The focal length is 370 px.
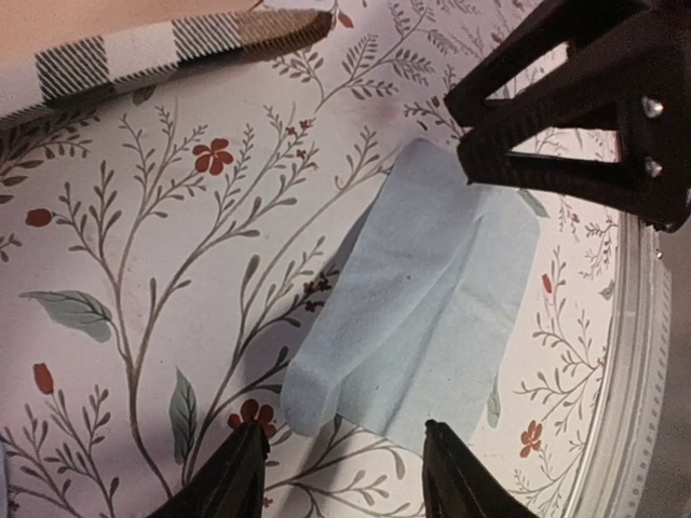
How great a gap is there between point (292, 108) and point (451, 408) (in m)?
0.132

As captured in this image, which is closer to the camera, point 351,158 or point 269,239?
point 269,239

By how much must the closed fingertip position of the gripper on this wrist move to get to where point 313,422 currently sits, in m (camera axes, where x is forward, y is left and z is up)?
(0.002, 0.008, 0.004)

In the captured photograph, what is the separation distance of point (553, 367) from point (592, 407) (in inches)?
2.08

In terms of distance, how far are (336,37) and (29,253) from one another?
0.153 metres

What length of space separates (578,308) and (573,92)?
0.146 m

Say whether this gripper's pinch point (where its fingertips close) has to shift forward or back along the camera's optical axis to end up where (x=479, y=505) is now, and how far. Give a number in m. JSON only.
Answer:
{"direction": "back", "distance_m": 0.040}

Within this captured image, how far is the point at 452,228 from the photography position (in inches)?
5.84

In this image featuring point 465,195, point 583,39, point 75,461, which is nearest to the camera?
point 75,461

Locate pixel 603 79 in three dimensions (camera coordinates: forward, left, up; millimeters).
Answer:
(71, -67, 45)

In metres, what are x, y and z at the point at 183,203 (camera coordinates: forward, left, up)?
(0.109, 0.051, 0.016)

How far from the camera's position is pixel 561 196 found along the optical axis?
197 millimetres

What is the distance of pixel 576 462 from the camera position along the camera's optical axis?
0.518 ft

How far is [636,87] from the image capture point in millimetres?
67

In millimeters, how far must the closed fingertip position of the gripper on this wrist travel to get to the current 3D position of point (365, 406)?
26

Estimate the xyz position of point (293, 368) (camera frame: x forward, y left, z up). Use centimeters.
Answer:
(9.4, 1.3, -3.0)

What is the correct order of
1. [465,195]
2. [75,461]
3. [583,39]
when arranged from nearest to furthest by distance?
[75,461]
[583,39]
[465,195]

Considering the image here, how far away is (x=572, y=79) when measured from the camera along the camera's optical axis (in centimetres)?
7.8

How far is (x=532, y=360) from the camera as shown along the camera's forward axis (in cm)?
15.6

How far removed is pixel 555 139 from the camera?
8.31 inches

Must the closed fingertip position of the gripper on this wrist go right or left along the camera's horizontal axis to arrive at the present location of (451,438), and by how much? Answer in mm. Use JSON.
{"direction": "right", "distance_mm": 26}

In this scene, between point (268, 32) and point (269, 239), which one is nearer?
point (268, 32)

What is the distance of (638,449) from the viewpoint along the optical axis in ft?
0.619

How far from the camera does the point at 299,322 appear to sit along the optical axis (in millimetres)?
117

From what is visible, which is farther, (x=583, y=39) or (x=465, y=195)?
(x=465, y=195)

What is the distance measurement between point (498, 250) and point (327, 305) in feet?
0.299

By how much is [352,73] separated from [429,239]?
0.262 ft
